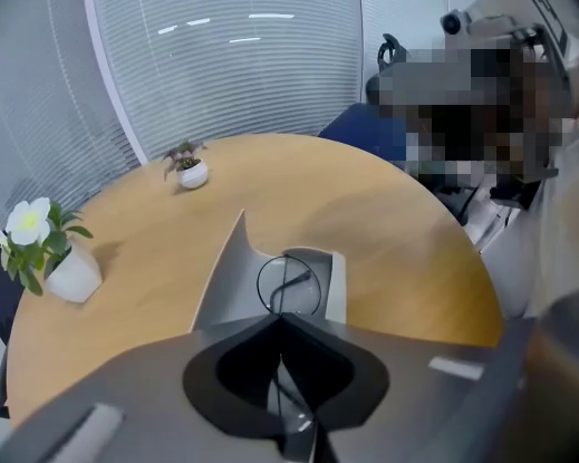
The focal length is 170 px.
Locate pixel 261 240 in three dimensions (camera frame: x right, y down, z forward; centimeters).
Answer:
(-3.3, 1.1, 19.6)

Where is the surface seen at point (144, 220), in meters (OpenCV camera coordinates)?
(-0.262, -0.021, 0.245)

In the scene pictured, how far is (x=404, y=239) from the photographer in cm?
18.2

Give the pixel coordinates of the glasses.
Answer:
[290, 282]

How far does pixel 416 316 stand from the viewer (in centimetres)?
12.1

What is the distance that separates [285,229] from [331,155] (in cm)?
24.7

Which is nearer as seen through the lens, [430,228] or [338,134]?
[430,228]

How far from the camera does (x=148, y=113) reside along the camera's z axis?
0.425 metres

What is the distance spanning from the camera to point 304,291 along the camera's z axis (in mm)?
145

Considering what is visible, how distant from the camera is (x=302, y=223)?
21.1cm

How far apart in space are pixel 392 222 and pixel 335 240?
8.6 cm

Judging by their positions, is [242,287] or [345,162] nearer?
[242,287]

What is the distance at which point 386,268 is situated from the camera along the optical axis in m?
0.158

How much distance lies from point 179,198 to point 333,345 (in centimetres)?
33.7

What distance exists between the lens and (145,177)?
39.4cm

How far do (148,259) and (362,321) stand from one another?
0.850 feet

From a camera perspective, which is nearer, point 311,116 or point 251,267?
point 251,267

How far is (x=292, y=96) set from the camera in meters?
0.640
